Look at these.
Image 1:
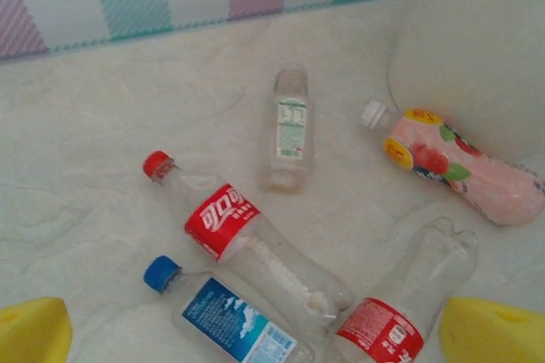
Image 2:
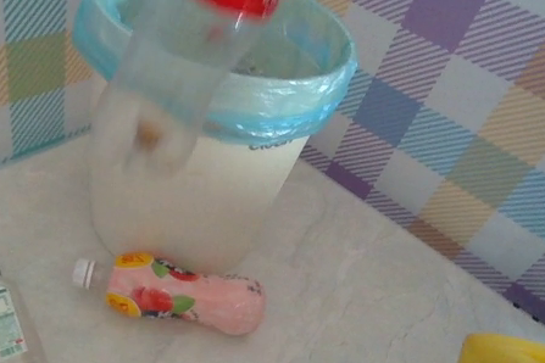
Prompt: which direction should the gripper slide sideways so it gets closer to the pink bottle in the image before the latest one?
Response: right

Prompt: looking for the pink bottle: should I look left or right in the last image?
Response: left

